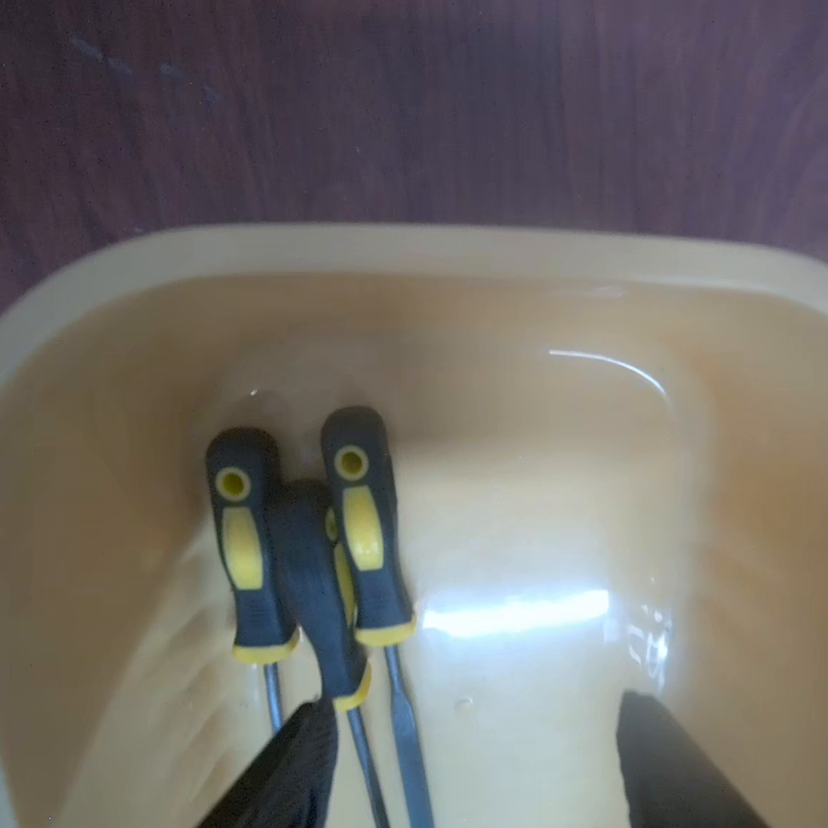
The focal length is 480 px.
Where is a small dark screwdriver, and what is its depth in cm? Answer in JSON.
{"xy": [241, 454], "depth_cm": 12.3}
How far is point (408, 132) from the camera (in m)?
0.120
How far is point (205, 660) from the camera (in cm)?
13.7
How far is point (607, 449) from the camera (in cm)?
13.9
